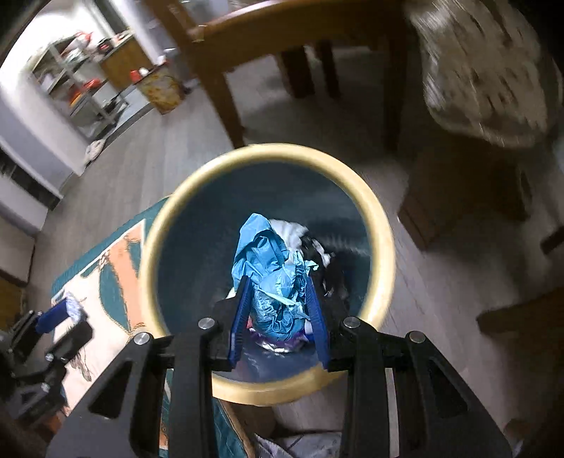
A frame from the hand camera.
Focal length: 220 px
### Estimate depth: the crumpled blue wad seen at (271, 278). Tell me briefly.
The crumpled blue wad seen at (271, 278) sits about 12.0 cm away.

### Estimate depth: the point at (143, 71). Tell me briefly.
The point at (143, 71) sits about 74.7 cm away.

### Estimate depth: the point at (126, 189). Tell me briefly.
The point at (126, 189) sits about 78.3 cm away.

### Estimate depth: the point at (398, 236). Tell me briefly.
The point at (398, 236) sits about 40.7 cm away.

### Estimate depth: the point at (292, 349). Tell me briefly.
The point at (292, 349) sits about 28.7 cm away.

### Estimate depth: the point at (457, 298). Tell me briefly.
The point at (457, 298) sits about 31.5 cm away.

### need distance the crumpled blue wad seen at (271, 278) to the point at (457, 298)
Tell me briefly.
Best guess: 43.0 cm.

